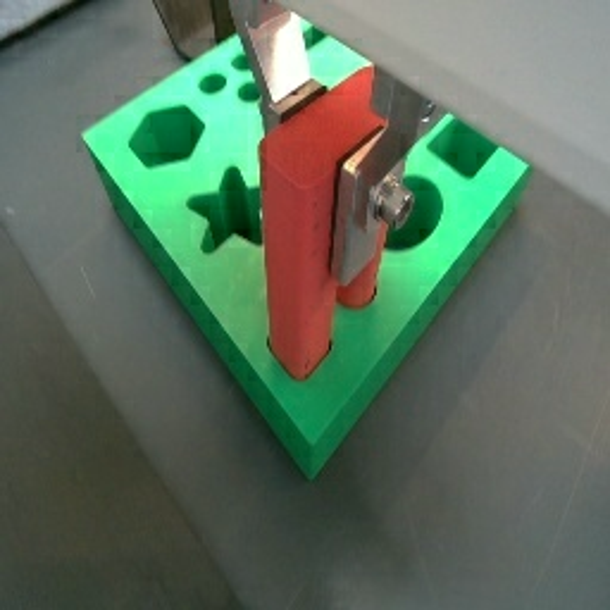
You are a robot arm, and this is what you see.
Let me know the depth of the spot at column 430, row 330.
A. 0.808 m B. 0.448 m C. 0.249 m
C.

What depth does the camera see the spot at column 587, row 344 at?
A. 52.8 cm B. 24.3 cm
B.

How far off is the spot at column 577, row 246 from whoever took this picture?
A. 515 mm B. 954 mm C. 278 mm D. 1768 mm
C.

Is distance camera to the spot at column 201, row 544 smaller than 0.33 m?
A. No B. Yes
B.

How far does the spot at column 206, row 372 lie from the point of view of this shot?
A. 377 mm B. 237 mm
B.

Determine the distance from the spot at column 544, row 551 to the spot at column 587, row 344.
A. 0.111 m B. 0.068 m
A.

